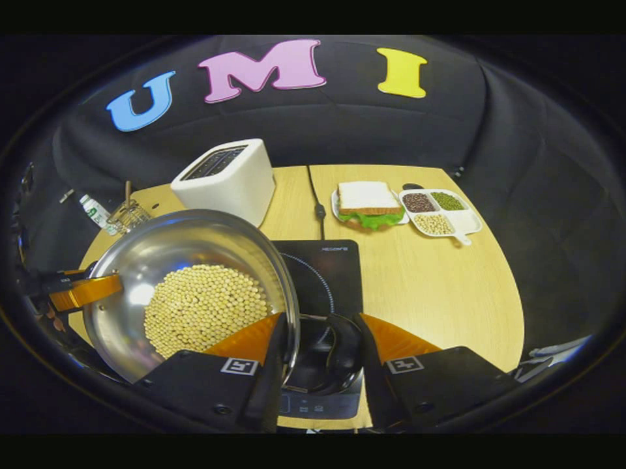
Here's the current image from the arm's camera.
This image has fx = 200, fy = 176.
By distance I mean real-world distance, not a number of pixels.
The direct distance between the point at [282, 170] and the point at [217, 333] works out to 18.4 in.
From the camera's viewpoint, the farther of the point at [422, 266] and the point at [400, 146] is the point at [400, 146].
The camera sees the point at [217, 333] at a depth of 6.1 in.
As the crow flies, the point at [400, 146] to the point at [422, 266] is 20.2 in.
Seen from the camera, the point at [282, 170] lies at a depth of 19.9 in.
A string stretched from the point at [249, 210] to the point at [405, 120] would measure 22.3 in.
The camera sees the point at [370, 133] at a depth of 20.9 in.
